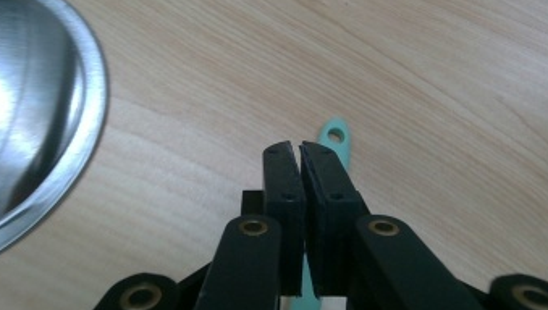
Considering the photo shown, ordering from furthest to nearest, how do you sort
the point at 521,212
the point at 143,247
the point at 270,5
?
1. the point at 270,5
2. the point at 521,212
3. the point at 143,247

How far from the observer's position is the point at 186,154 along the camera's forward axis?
15.0cm

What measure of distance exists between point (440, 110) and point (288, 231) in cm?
12.6

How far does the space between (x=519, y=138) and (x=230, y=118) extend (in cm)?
13.8

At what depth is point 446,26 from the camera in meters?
0.187

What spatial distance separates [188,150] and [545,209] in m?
0.160

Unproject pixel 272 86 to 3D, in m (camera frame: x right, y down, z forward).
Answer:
(-0.001, -0.032, 0.165)

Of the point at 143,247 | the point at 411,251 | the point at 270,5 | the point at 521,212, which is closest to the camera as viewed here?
the point at 411,251

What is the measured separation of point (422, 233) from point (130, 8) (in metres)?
0.173

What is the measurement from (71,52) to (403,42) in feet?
0.529

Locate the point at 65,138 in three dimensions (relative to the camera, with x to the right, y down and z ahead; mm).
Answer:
(-88, -7, 145)

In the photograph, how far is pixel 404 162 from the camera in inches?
6.26

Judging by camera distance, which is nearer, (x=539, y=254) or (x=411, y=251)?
(x=411, y=251)

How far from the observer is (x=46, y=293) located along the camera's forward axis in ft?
0.419

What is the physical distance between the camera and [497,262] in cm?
14.8

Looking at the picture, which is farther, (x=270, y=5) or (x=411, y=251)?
(x=270, y=5)

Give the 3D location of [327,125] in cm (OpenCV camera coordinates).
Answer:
(2.4, -1.4, 16.0)

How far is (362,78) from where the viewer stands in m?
0.172

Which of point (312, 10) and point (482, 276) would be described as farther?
point (312, 10)

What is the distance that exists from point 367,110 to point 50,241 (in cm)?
14.5

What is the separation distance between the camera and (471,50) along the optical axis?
183 mm

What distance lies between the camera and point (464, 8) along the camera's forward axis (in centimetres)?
19.3

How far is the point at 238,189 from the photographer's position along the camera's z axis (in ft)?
0.484
